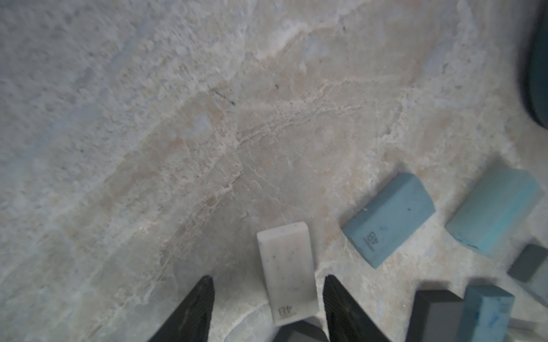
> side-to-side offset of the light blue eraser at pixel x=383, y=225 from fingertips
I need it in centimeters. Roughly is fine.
Right by 6 centimeters
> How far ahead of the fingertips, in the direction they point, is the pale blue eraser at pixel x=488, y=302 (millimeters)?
About 7 millimeters
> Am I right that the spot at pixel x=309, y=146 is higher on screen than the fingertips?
Yes
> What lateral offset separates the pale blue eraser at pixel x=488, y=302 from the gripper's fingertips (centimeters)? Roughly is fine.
Right by 13 centimeters
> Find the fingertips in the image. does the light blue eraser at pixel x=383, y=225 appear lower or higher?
Higher
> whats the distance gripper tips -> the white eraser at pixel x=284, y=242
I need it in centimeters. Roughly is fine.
About 2 centimeters
